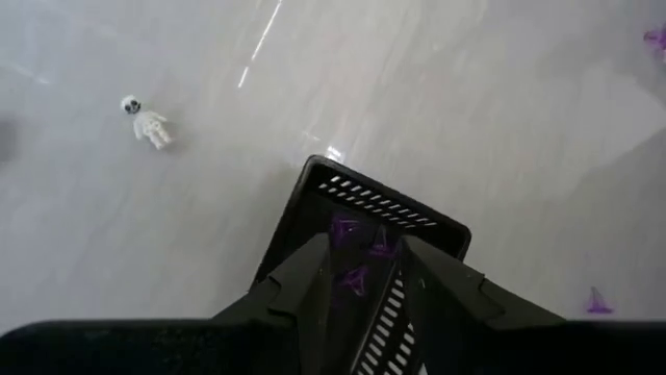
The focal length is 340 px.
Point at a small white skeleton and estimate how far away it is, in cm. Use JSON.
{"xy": [149, 128], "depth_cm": 19.9}
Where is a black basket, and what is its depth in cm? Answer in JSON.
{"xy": [343, 204], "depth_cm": 23.5}
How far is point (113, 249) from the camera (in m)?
0.20
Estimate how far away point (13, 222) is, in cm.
19.0
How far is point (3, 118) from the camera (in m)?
0.19
